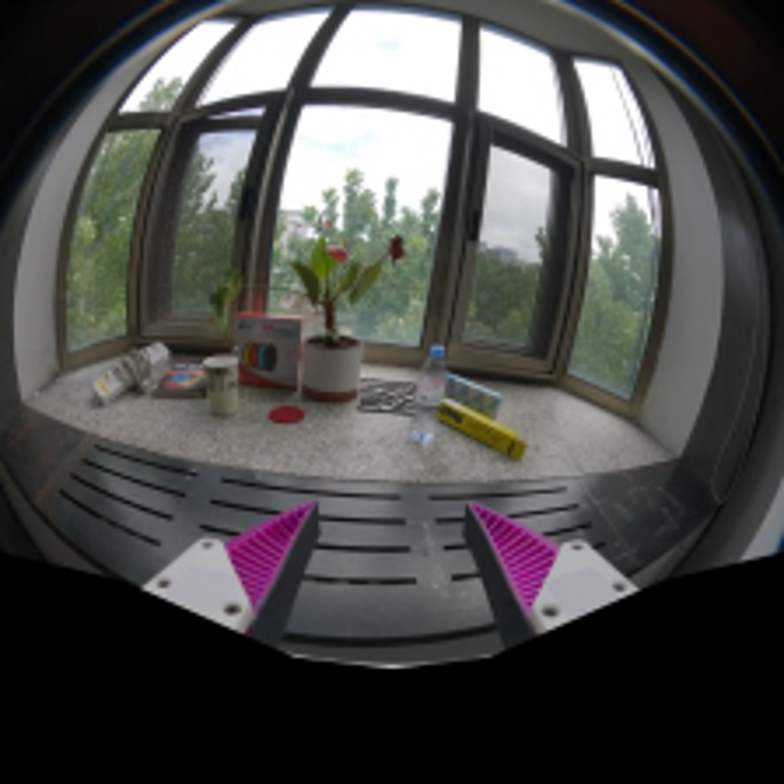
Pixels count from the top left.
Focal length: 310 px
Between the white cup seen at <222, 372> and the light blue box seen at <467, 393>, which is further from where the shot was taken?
light blue box
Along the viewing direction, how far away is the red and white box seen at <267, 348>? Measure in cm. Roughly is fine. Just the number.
82
